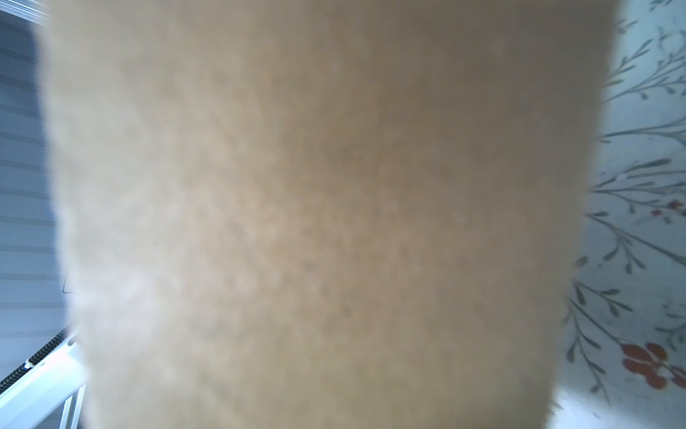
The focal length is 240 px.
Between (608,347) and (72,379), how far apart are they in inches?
20.18

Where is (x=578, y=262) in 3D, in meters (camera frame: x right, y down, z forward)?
(0.143, 0.029, 0.138)

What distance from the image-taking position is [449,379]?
0.06m

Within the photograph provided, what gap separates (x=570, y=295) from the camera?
0.14 meters

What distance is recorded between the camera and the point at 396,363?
6.0 centimetres

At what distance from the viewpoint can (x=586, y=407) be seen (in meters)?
0.13

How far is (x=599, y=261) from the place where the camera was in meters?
0.13

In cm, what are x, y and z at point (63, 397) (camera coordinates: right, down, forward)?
(-33.4, 22.2, 30.2)

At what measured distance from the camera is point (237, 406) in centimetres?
6.0

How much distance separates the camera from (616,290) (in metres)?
0.12

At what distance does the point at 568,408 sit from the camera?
13.3cm

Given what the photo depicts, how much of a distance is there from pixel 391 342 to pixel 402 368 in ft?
0.11

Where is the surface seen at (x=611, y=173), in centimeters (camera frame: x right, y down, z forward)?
(15.5, -1.8, 13.2)

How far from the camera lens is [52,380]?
0.962 ft
